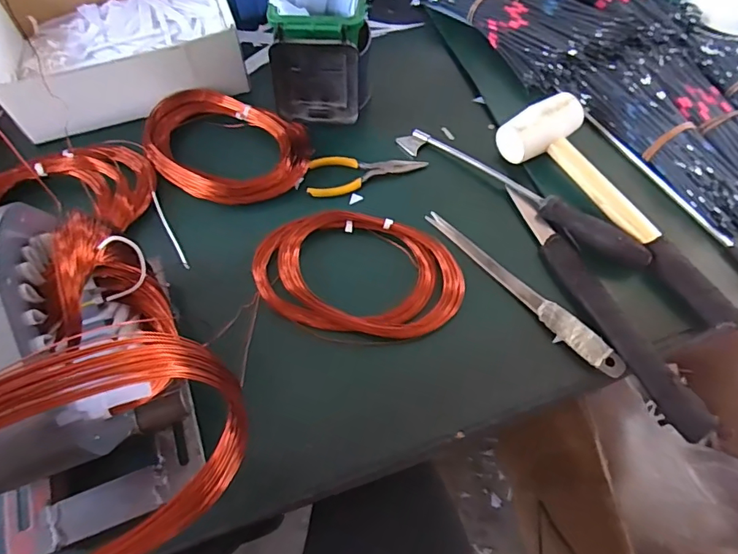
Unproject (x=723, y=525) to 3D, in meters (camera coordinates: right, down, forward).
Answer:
(0.536, 0.376, 0.748)

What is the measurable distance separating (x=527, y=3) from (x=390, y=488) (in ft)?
1.903

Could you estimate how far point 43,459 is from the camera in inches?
10.41

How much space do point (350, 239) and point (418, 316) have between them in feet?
0.333

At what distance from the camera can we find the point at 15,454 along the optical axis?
257 mm

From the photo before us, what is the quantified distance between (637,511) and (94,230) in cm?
82.3

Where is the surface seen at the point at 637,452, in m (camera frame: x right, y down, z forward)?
(0.411, 0.270, 0.756)

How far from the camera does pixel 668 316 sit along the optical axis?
0.443 m

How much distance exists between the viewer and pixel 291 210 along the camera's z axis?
0.497 metres

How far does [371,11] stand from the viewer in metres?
0.634

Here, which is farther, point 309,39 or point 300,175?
point 300,175

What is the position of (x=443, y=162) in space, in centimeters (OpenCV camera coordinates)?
(7.8, -12.1, 51.4)

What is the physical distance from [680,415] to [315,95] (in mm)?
428

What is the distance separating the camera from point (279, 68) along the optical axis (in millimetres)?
468

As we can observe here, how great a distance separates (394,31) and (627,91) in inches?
11.20

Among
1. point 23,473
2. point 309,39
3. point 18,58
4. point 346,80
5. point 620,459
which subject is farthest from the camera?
point 620,459

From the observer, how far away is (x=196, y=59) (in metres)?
0.493

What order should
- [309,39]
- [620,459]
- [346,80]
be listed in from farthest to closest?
[620,459] → [346,80] → [309,39]

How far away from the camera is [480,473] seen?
1099 millimetres

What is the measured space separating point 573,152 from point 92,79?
0.511 meters

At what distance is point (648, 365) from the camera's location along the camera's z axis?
0.401 metres

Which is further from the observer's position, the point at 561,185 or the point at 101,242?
the point at 561,185

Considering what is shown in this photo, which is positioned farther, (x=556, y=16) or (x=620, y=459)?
(x=620, y=459)
